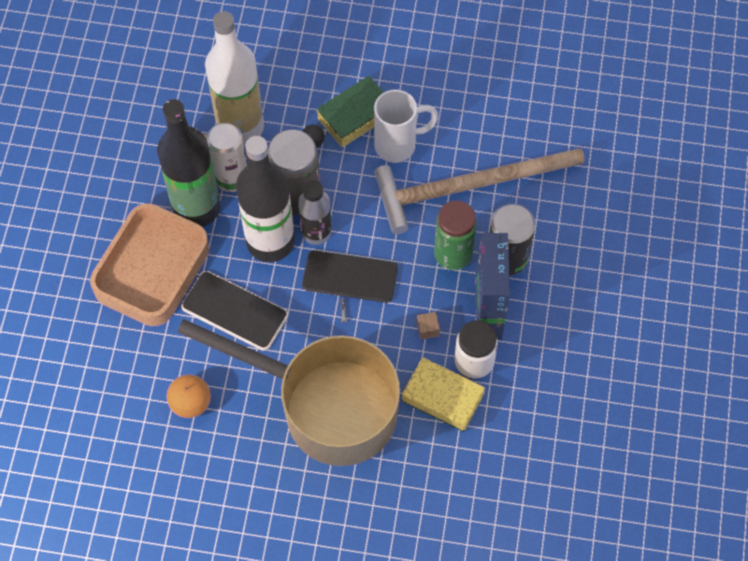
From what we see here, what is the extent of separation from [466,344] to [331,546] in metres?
0.349

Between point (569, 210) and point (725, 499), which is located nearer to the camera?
point (725, 499)

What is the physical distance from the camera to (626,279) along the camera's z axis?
2.407m

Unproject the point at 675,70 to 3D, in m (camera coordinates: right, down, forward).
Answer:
(0.497, -0.346, 2.564)

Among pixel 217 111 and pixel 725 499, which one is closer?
pixel 725 499

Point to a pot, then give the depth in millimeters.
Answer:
(327, 394), 2326 millimeters

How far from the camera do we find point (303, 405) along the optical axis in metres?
2.319

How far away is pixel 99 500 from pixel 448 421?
522mm

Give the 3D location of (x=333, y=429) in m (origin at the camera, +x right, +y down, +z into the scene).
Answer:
(-0.060, 0.221, 2.303)

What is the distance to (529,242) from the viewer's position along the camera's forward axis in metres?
2.328

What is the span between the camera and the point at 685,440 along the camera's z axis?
2.297m

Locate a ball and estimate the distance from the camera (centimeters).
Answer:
(315,134), 247.4 centimeters

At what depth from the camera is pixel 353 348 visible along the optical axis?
7.529 ft

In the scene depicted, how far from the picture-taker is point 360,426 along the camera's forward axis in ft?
7.561

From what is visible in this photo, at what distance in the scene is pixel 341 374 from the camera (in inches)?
92.10

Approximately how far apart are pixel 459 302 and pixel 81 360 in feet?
1.907

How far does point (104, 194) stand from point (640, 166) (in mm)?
857

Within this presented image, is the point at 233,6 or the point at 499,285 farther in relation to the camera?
the point at 233,6

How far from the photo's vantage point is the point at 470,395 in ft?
7.530
